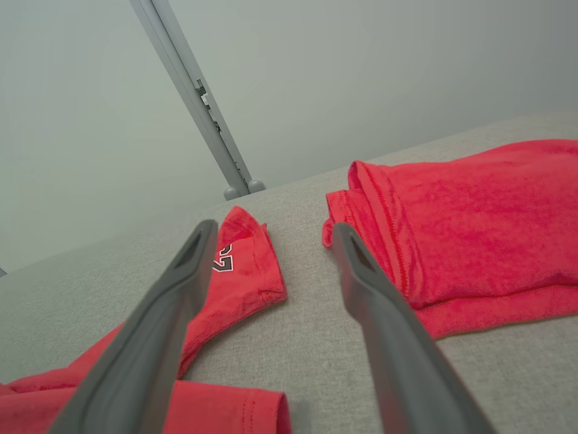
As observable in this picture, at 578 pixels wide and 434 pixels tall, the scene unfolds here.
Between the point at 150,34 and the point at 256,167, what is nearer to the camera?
the point at 150,34

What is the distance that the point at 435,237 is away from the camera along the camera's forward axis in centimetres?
20.2

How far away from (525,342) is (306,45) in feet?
1.88

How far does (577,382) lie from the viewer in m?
0.14

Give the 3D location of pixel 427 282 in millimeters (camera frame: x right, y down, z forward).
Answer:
(86, 41, 186)

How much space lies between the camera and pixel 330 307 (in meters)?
0.22

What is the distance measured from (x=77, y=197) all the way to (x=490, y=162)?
948 mm

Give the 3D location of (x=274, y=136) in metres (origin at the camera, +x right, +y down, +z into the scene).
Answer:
(-0.034, -0.185, 0.677)

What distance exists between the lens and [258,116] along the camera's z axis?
65.1 cm

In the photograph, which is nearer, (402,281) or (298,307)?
(402,281)

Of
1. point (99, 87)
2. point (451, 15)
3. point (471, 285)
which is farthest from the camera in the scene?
point (99, 87)

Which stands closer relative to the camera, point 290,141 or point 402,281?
point 402,281

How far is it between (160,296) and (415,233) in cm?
17.9

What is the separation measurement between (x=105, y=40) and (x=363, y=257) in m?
0.72

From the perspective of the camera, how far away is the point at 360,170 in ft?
0.84

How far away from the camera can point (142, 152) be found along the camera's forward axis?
2.338ft

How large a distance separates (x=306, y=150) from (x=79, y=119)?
54.1 cm

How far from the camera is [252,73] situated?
0.60 metres

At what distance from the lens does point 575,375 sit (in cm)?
14.4

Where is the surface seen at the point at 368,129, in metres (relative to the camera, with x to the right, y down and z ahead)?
(0.175, -0.193, 0.654)

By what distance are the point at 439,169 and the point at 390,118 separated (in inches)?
17.54

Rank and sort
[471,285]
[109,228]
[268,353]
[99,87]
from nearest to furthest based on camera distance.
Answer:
[471,285], [268,353], [99,87], [109,228]

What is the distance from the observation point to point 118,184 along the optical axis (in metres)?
0.77
